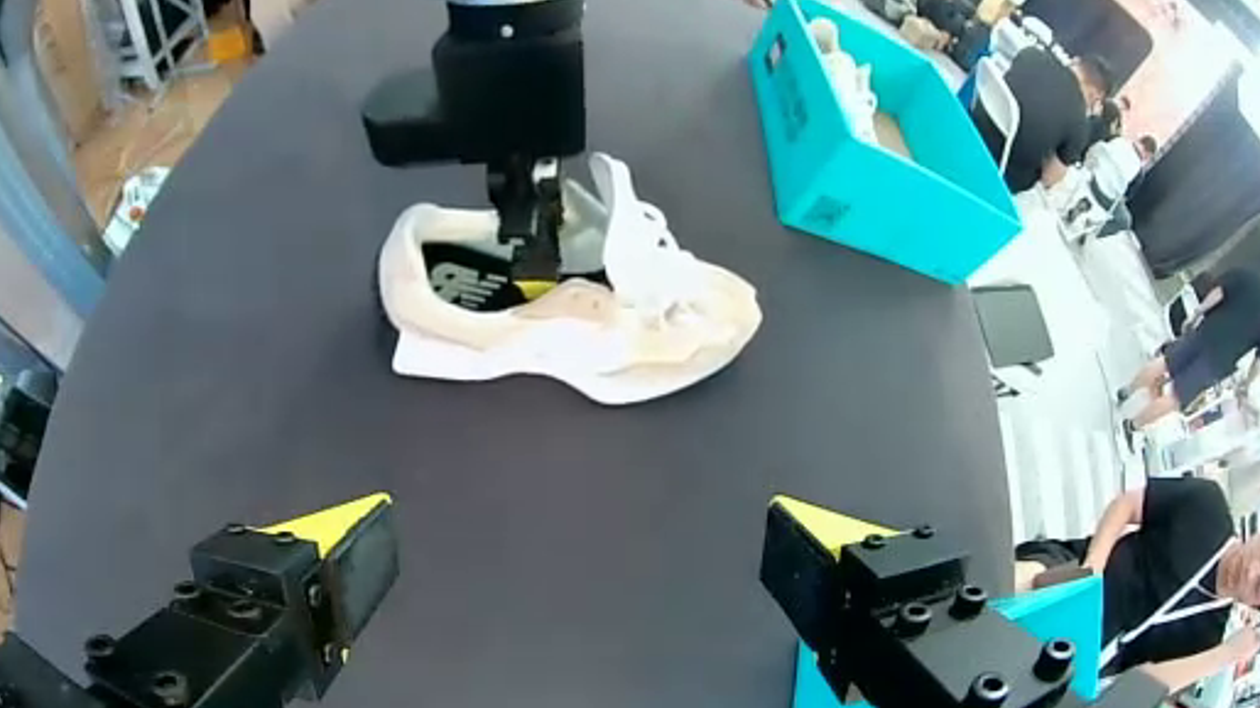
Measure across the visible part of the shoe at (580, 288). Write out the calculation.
True size: about 21.1 cm
Edges: (398, 340), (693, 256)
Size in pixels = sqrt((693 - 398)^2 + (340 - 256)^2) = 307 px
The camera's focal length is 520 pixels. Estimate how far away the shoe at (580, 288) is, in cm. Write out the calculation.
Distance = focal length * true size / size in pixels = 520 * 21.1 / 307 = 35.7 cm
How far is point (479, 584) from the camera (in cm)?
30.3
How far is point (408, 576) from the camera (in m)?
0.29
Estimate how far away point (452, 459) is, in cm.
33.9
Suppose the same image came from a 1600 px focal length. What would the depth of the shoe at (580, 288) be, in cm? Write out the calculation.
Distance = focal length * true size / size in pixels = 1600 * 21.1 / 307 = 110.0 cm
